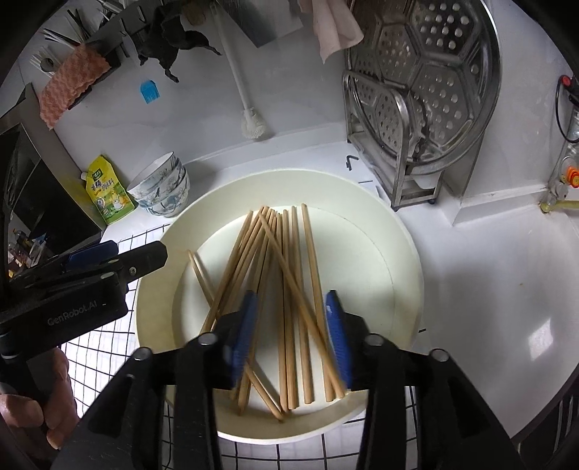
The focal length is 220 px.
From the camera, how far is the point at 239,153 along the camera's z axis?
1.436 ft

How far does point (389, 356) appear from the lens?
0.215 feet

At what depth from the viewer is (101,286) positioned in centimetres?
7.3

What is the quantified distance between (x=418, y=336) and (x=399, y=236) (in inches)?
4.36

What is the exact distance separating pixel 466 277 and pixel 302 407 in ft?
0.800

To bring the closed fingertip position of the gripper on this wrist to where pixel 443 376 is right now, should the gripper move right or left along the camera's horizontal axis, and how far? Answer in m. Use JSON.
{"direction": "right", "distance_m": 0.051}

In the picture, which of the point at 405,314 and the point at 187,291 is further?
the point at 187,291

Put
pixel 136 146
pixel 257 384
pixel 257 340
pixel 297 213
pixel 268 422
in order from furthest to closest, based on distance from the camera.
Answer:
pixel 136 146 > pixel 297 213 > pixel 257 340 > pixel 257 384 > pixel 268 422

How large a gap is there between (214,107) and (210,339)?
42.9 cm

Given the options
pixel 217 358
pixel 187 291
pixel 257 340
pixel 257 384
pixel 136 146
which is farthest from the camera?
pixel 136 146

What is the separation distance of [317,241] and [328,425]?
201 millimetres

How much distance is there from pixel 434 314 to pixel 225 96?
1.571 ft

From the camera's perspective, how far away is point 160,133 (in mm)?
371

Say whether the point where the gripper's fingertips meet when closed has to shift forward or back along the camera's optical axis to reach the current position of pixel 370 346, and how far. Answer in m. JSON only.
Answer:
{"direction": "back", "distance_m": 0.056}

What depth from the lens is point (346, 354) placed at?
73mm

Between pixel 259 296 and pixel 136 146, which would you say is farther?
pixel 136 146

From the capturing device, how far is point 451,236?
9.98 inches

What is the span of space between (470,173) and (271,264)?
0.938 ft

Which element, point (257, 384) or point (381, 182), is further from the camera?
point (381, 182)

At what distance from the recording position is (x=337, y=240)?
262 mm

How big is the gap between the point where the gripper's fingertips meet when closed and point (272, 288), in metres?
0.117

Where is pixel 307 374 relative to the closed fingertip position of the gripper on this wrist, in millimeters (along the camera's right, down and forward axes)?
(14, 81, 51)

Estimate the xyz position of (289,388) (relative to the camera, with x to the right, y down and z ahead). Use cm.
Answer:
(-0.1, 12.9, 17.4)

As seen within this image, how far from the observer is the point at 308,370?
18.4 centimetres

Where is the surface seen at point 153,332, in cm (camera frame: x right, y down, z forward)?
(-15.1, 9.5, 20.0)

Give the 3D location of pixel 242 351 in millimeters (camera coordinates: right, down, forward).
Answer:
(-19, 41, 80)

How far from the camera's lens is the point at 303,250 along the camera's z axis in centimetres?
26.3
